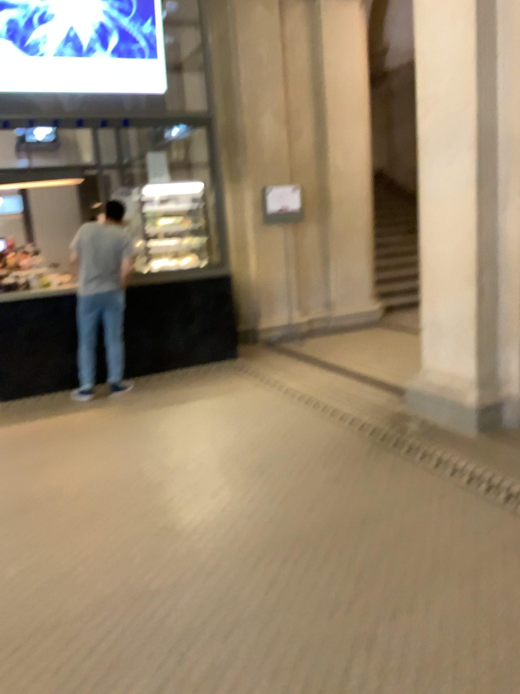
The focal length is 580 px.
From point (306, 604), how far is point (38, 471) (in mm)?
2188

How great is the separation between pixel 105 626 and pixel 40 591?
420 millimetres

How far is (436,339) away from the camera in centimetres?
409

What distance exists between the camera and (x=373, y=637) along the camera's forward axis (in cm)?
205

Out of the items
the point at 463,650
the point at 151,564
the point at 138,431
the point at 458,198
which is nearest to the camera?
the point at 463,650

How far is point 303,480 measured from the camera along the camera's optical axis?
3.32m

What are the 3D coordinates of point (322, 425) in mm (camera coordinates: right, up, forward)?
(436, -574, 4156)

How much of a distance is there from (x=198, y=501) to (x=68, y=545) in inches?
27.2

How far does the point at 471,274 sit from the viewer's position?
12.2 ft

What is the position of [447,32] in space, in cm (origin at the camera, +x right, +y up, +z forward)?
(111, 187, 349)

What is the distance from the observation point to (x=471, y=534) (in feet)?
8.70

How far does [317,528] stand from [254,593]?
1.80ft

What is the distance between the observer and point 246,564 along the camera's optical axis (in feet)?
8.36

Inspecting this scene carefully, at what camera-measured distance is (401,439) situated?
380 centimetres

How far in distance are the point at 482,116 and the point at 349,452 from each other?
2.21 metres

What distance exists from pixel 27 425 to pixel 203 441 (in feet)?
5.25

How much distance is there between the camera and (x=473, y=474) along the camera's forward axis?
10.5ft

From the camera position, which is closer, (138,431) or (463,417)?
(463,417)

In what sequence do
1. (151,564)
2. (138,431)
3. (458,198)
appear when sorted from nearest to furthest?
(151,564) < (458,198) < (138,431)

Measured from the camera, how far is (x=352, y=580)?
7.79ft

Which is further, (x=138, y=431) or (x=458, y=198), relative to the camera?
(x=138, y=431)

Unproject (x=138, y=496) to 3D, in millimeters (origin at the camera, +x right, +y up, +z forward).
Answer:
(-688, -846, 3270)

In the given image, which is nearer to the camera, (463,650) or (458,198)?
(463,650)
